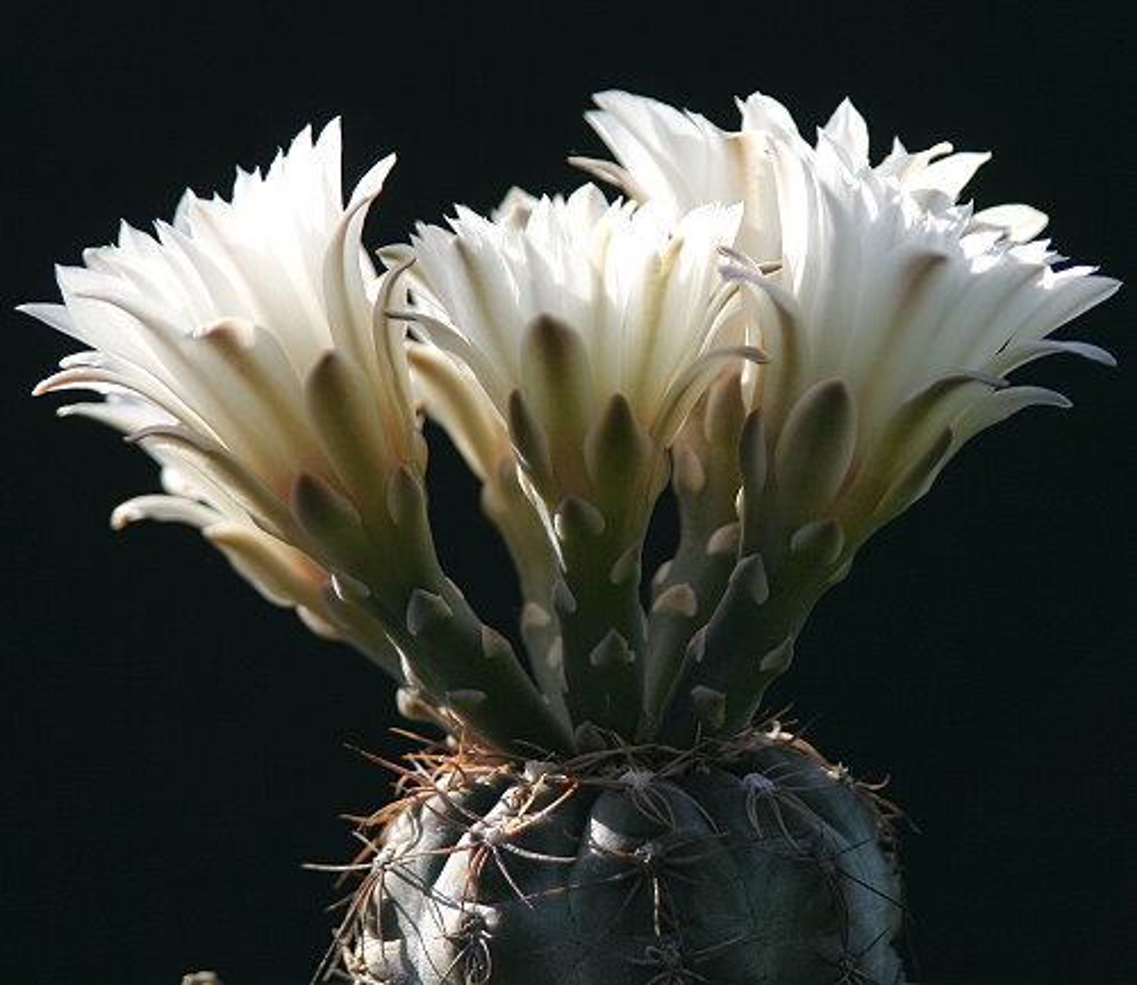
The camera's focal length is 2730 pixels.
3.4 cm wide hole, the white flower located at x=253, y=374 pass or not
Return JSON.
=> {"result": false}
Please estimate the real-world length of the cactus body located at x=631, y=874, taking its longest visible dimension. I need it in cm. Return JSON.
=> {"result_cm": 5.4}
From where this photo was taken, how far away is the open bloom located at x=840, y=358 in cm? Return JSON.
=> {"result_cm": 28.5}
